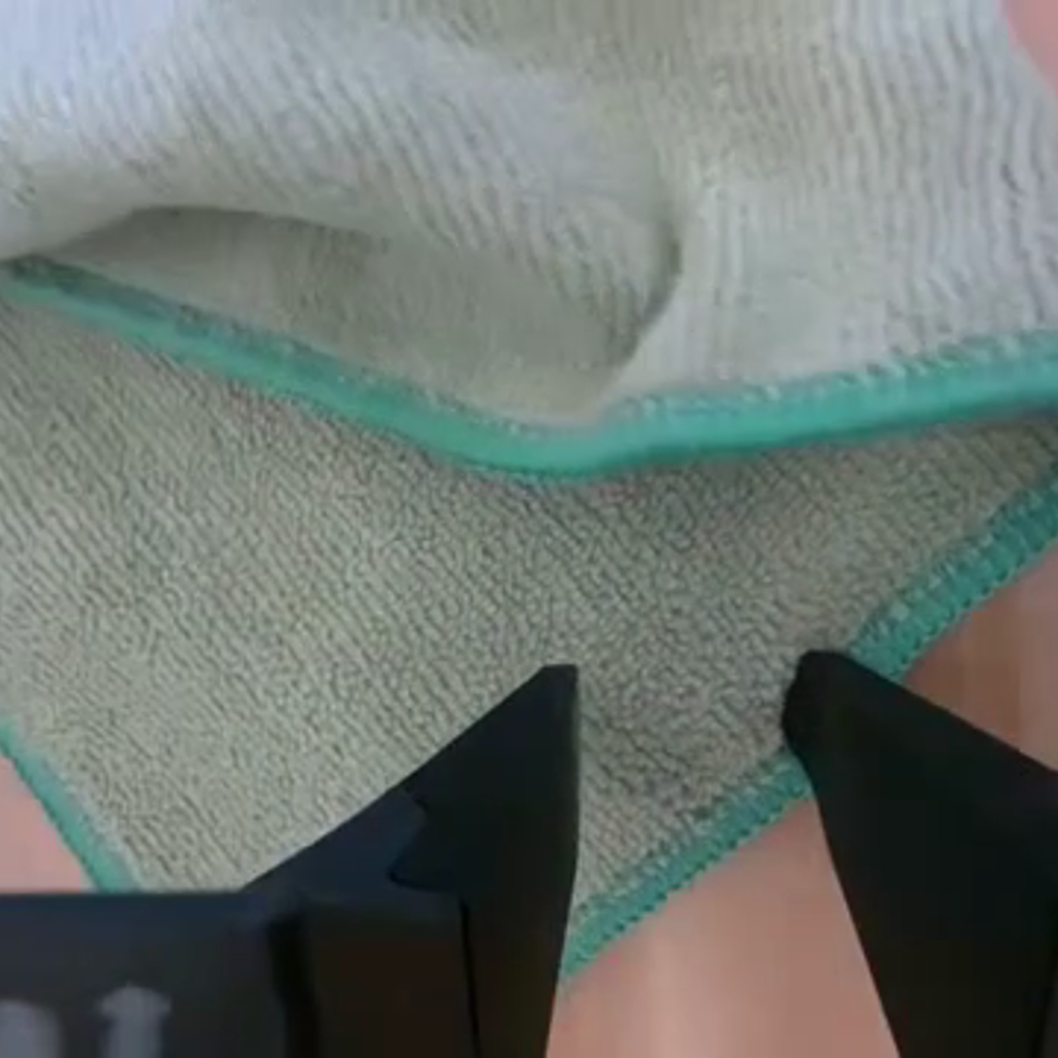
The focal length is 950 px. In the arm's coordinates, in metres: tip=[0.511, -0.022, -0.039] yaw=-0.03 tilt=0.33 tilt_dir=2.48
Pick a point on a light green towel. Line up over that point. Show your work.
Light green towel: pixel (539, 559)
Going straight down, the gripper lands at: (702, 687)
Error right in the picture ≈ -0.020 m
Error up in the picture ≈ 0.015 m
Picture right, in the arm's axes = (cos(yaw), sin(yaw)) = (cos(-0.03), sin(-0.03)) = (1.000, -0.030)
Picture up, in the arm's axes = (-sin(yaw), cos(yaw)) = (0.030, 1.000)
Move = error right × picture right + error up × picture up = -0.020 × (1.000, -0.030) + 0.015 × (0.030, 1.000) = (-0.020, 0.016) m
New position = tip + move = (0.511, -0.022) + (-0.020, 0.016) = (0.491, -0.006) m
Length of the move = √((-0.020)² + 0.016²) = 0.026 m
Lined up already (within 0.02 m)? 0.026 ≥ 0.02, so no
